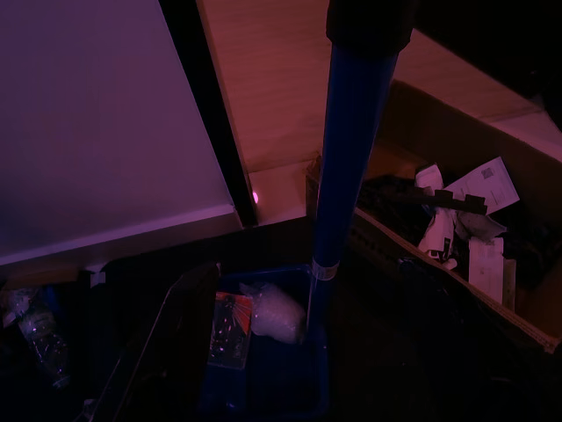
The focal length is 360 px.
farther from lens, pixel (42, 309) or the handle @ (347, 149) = Pixel (42, 309).
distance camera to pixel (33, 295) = 26.2 in.
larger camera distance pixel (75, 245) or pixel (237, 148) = Pixel (75, 245).
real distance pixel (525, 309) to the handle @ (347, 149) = 24.3 in.
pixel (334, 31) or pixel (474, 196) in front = Pixel (334, 31).
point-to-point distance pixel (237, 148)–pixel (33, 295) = 19.3 in.
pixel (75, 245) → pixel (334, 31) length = 26.8 in.
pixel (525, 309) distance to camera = 22.8 in.
